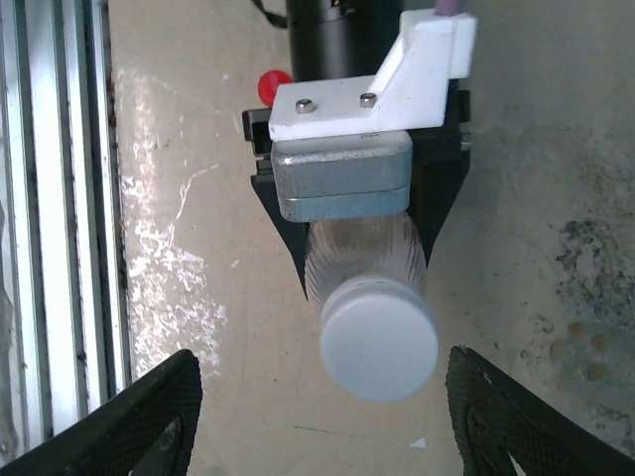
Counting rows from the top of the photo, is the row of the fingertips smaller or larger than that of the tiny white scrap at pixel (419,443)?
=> Smaller.
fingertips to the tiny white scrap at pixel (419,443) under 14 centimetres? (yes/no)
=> No.
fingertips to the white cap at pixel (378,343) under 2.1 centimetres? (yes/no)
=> No.
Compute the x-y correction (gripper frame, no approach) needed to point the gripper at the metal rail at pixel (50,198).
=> Left: 22.4 centimetres and down: 4.7 centimetres.
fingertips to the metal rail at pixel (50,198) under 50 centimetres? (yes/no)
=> Yes.
